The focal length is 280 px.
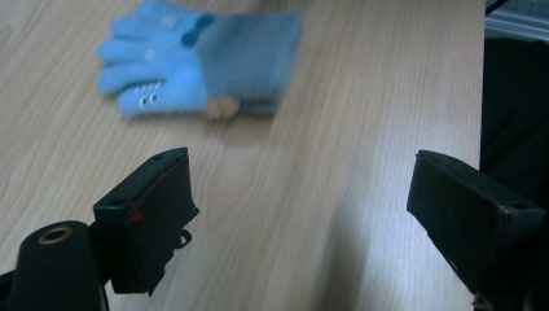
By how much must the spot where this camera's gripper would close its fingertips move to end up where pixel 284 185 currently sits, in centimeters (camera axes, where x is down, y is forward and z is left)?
(0.9, 3.9, 0.4)

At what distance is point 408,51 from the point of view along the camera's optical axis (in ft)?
0.604

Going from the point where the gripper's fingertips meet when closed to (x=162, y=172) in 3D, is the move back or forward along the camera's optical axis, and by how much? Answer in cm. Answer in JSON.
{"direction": "back", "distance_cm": 3.2}

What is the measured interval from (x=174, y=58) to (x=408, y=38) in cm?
15.3

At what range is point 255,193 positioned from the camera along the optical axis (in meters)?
0.152

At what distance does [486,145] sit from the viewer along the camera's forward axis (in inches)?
6.70

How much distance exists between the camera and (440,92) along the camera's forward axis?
169mm

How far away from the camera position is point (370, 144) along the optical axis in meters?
0.159

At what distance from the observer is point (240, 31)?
0.534 ft

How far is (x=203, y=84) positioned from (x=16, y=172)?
0.129 m

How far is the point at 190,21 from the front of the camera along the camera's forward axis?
17.7cm

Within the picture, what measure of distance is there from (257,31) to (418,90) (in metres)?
0.104

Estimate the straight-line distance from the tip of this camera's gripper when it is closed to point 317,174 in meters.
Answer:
0.043

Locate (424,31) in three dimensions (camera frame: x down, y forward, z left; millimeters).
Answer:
(-84, 190, -102)

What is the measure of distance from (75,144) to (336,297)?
175mm

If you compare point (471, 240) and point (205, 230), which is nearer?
point (471, 240)

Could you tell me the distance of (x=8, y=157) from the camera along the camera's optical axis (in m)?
0.175

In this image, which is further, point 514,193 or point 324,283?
point 324,283

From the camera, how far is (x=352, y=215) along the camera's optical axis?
14.4cm

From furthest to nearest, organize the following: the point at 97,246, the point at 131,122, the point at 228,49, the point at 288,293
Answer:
the point at 131,122 → the point at 228,49 → the point at 288,293 → the point at 97,246

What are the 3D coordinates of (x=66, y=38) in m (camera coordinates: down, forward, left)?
(-0.091, 0.215, 0.161)

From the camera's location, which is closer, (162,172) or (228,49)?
(162,172)

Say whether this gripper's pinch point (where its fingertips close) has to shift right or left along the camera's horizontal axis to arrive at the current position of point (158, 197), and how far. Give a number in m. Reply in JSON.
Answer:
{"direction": "left", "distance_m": 0.041}

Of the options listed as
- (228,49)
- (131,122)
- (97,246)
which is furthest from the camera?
(131,122)

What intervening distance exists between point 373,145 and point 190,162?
0.344ft

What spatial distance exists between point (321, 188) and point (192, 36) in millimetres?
118

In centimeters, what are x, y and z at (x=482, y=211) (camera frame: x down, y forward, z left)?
(1.4, 6.7, -5.0)
